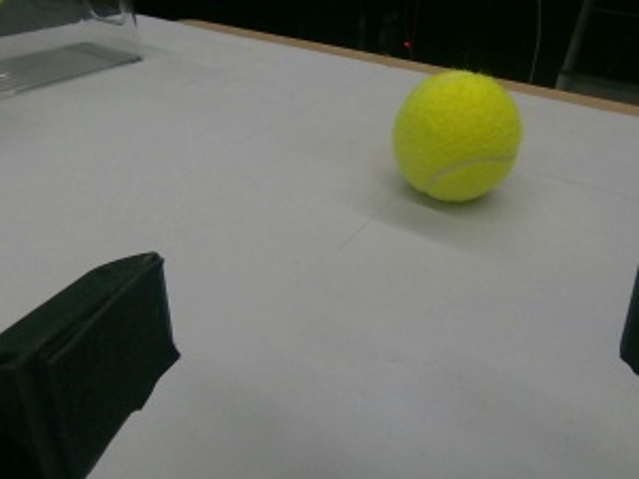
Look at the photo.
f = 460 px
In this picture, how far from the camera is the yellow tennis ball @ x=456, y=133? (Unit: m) I'd say 0.216 metres.
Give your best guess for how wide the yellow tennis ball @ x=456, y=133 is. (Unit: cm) Looks like 6.0 centimetres.
